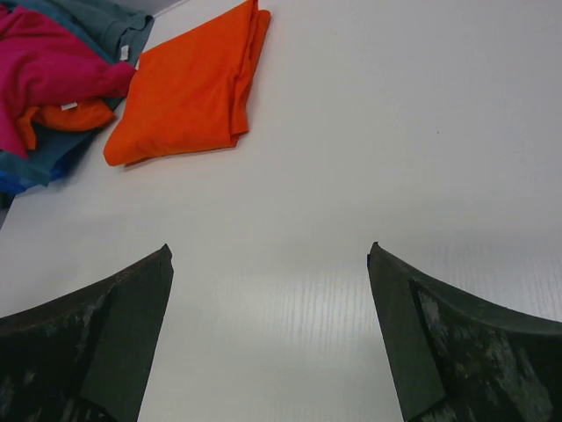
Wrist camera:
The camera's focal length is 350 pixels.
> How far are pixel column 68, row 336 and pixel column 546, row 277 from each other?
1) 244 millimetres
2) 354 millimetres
1)
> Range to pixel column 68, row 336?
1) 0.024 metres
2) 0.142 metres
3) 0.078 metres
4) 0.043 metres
3)
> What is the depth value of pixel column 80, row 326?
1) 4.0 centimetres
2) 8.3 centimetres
2)
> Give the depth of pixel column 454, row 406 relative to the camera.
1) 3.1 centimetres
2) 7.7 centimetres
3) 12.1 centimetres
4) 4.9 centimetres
2)
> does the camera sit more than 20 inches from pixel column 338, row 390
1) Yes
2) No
2)
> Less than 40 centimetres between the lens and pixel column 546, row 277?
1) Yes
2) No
1)
